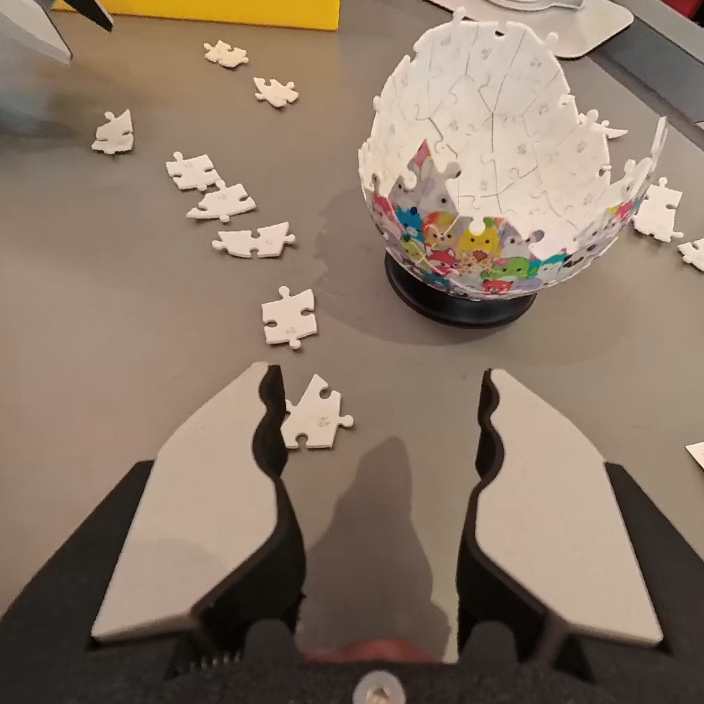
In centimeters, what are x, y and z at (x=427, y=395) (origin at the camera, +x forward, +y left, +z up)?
(20.6, -3.8, -2.3)

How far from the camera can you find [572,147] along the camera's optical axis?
0.221 metres

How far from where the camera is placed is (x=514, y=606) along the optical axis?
60mm

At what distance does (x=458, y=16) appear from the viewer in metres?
0.218

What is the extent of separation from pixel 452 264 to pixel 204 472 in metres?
0.131

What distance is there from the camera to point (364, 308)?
9.35 inches

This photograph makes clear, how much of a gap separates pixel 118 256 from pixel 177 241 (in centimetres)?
3.2

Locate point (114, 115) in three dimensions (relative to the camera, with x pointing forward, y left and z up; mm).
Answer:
(335, 162, 159)

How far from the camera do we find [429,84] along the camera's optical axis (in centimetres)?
22.1

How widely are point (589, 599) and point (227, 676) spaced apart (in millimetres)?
51

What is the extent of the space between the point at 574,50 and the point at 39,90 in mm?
451

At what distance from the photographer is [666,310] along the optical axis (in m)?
0.243

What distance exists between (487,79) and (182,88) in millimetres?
242

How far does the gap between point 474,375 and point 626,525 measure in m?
0.146

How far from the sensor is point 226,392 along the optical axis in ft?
0.370

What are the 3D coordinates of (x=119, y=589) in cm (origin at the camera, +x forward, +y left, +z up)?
(6.3, 3.5, -3.6)

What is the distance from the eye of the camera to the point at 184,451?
9.2 centimetres

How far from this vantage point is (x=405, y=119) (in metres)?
0.218
